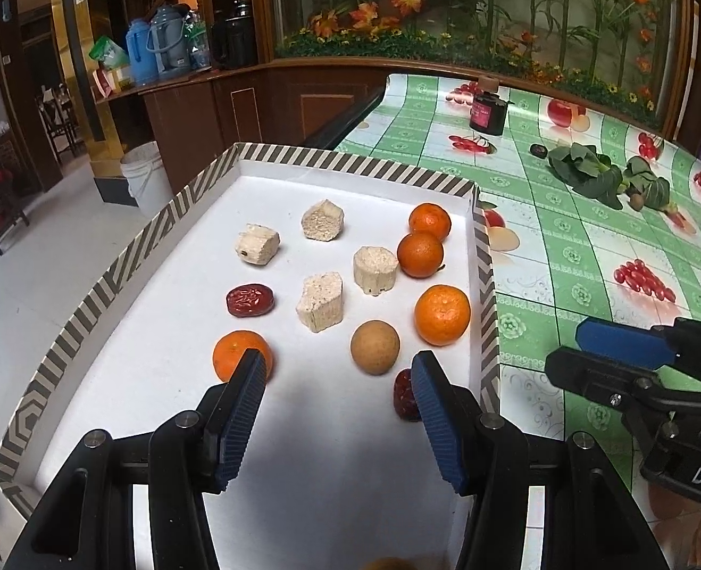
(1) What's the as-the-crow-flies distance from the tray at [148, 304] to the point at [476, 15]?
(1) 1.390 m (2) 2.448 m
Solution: (1)
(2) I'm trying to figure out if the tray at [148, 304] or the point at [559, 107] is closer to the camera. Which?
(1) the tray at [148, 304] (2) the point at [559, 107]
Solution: (1)
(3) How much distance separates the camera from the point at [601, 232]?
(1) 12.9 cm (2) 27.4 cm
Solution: (2)
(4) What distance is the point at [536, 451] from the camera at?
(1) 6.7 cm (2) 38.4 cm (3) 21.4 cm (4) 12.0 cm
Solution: (1)
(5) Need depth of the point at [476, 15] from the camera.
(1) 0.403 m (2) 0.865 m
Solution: (2)
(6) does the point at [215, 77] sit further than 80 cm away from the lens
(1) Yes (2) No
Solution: (1)
